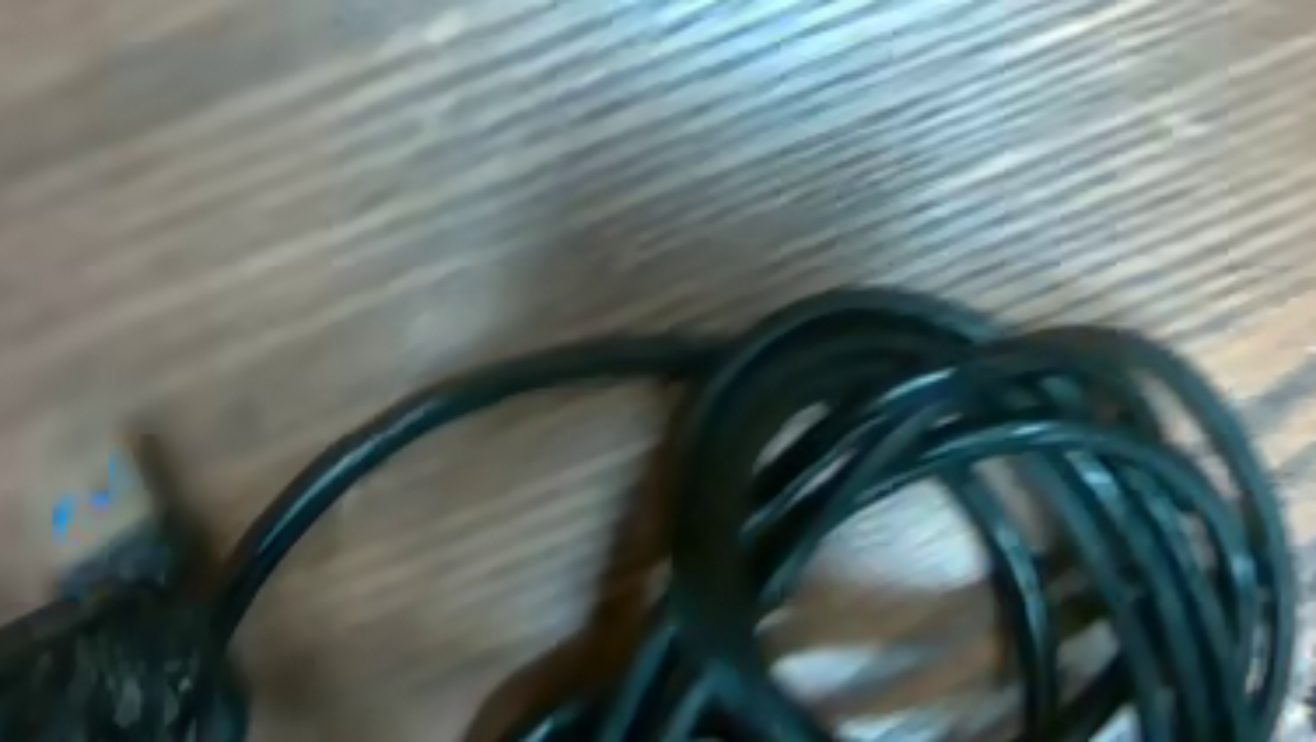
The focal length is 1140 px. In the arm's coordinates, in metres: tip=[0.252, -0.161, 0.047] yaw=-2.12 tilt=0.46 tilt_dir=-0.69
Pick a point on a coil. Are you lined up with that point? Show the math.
Coil: at (957, 558)
Going straight down, the gripper lands at: (750, 495)
Offset right in the picture ≈ 0.029 m
Offset up in the picture ≈ -0.011 m
Picture right, in the arm's axes = (cos(yaw), sin(yaw)) = (cos(-2.12), sin(-2.12)) = (-0.522, -0.853)
Picture up, in the arm's axes = (-sin(yaw), cos(yaw)) = (0.853, -0.522)
Move = offset right × picture right + offset up × picture up = 0.029 × (-0.522, -0.853) + (-0.011) × (0.853, -0.522) = (-0.025, -0.019) m
Goal = tip + move = (0.252, -0.161) + (-0.025, -0.019) = (0.227, -0.180) m
Length of the move = √((-0.025)² + (-0.019)²) = 0.031 m
Lined up (within 0.02 m)? 0.031 ≥ 0.02, so no
